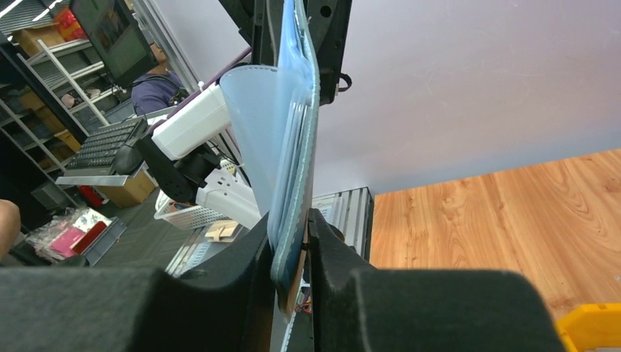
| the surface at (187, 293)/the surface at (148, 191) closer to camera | The surface at (187, 293). |
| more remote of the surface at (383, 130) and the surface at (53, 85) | The surface at (53, 85). |
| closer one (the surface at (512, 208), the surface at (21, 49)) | The surface at (512, 208). |
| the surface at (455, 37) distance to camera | 59 cm. |
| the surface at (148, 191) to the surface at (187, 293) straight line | 450 cm. |
